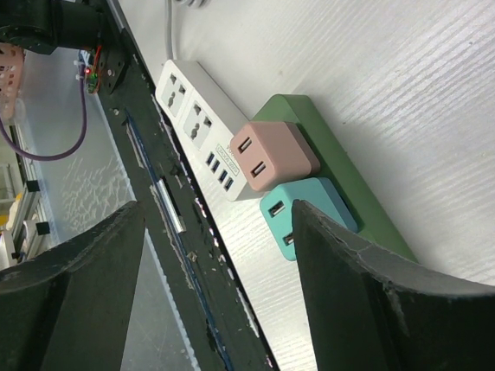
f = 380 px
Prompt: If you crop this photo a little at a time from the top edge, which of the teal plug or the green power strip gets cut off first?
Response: The green power strip

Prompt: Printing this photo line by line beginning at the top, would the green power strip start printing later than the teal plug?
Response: No

